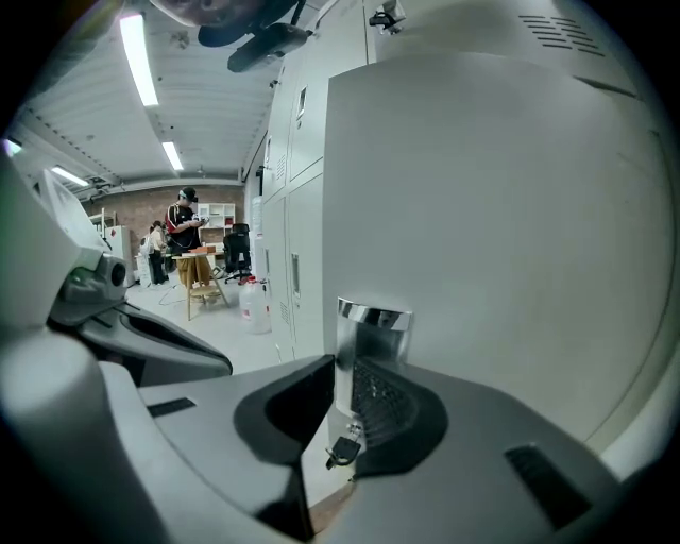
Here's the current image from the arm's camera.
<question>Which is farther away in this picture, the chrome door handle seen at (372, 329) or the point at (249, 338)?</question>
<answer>The point at (249, 338)</answer>
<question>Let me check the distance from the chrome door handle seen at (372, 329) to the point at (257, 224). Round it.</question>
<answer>Roughly 195 centimeters</answer>
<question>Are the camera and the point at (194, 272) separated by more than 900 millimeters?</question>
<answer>Yes</answer>
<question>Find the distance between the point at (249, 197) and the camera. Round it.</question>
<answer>Roughly 350 centimeters</answer>
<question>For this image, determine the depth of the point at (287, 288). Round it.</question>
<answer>Roughly 44 centimeters</answer>
